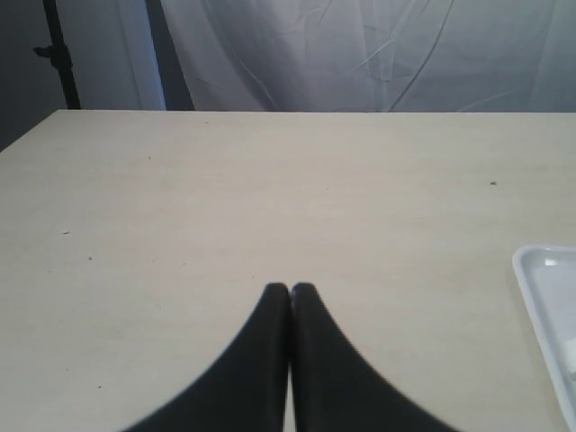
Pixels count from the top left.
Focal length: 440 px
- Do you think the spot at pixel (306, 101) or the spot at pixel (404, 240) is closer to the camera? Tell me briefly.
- The spot at pixel (404, 240).
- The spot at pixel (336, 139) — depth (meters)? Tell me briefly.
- About 0.604 meters.
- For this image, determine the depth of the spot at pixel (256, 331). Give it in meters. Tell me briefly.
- Around 0.088 meters.
